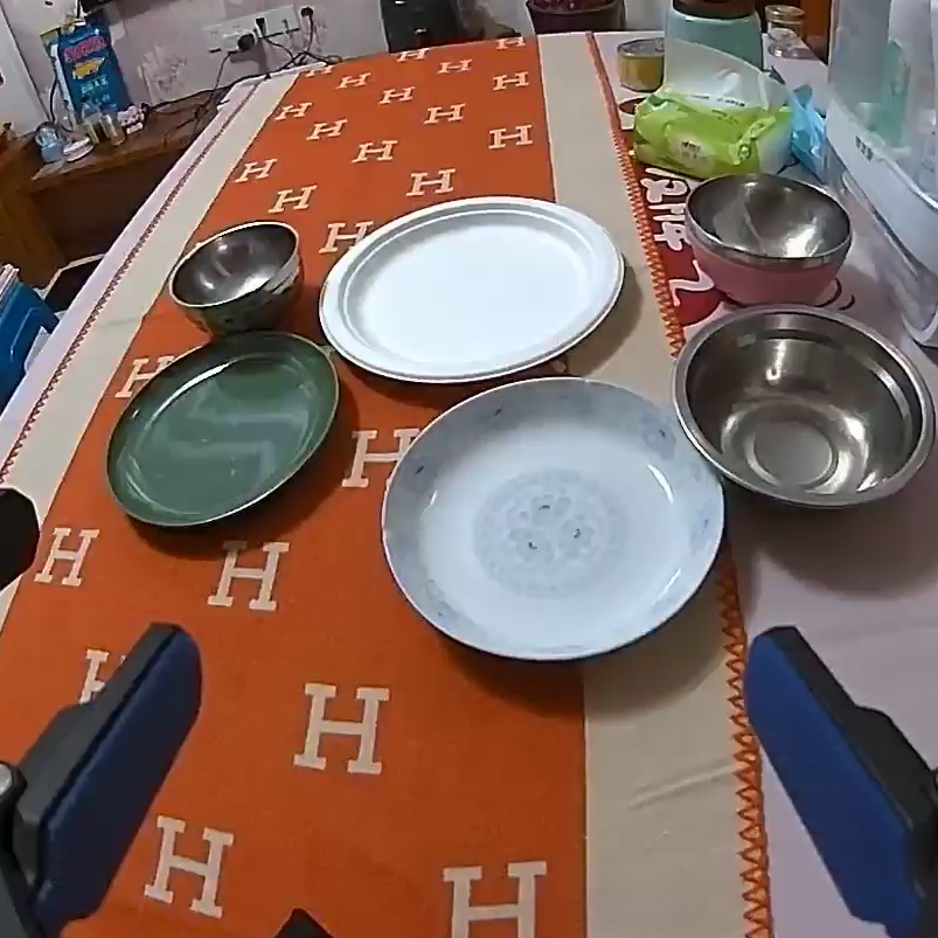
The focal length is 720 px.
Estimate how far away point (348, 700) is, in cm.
33.5
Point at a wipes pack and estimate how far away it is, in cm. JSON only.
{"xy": [715, 130], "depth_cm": 57.3}
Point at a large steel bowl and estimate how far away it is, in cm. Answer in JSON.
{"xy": [805, 404], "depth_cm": 40.6}
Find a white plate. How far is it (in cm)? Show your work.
Location: (472, 287)
Edge pixels: (320, 312), (624, 269)
Apparent size = sqrt((624 - 320)^2 + (312 - 269)^2) = 307 px
Physical size ≈ 22.5 cm
Depth = focal length * physical size / apparent size = 720 * 22.5 / 307 = 52.8 cm
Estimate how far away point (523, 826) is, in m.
0.28
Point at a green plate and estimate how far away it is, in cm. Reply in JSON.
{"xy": [224, 430], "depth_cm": 47.3}
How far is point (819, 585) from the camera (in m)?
0.33
